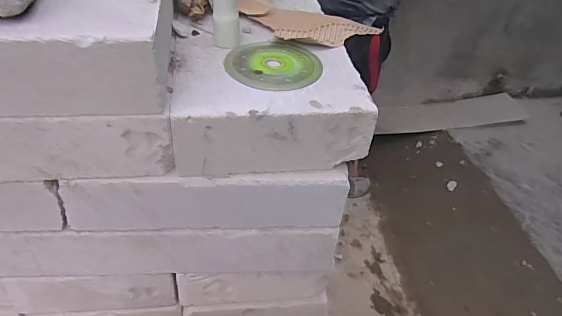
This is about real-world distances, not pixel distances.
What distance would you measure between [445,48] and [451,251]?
102.4 centimetres

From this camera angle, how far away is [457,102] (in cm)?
241.8

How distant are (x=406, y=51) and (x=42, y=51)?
2166 millimetres

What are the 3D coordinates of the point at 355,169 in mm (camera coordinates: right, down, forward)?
(391, 59, 2258)

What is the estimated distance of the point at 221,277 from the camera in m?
0.540

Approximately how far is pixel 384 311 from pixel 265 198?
1.387 m

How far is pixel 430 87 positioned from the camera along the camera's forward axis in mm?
2373

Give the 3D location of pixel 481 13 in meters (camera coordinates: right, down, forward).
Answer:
(0.981, -0.710, 2.099)

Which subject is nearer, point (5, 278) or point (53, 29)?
point (53, 29)

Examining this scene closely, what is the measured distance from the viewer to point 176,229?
46.9 centimetres

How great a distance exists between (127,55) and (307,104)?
169 millimetres

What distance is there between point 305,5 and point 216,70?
0.759 feet

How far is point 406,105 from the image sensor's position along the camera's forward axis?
2.481 meters

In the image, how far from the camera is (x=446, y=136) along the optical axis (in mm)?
2273

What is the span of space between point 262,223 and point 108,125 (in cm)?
19.5

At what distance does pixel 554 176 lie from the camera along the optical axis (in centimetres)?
201.6

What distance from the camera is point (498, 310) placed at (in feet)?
5.345

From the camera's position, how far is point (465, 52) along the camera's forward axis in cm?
219.5

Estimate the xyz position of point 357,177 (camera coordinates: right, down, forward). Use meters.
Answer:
(0.384, 0.101, 2.170)

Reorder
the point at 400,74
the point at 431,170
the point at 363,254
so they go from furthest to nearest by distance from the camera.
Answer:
the point at 400,74, the point at 431,170, the point at 363,254

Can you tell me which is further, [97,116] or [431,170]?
[431,170]

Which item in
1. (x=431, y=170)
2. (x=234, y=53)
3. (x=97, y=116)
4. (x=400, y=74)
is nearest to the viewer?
(x=97, y=116)

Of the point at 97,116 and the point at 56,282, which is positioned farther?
the point at 56,282
